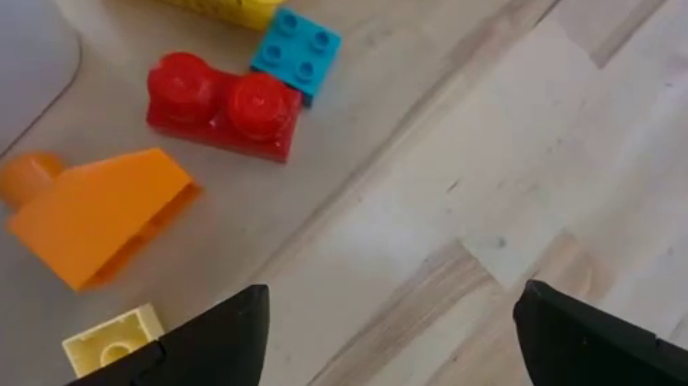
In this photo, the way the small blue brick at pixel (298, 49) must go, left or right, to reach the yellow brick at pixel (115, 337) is left.
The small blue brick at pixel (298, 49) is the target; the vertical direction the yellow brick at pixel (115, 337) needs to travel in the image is up.
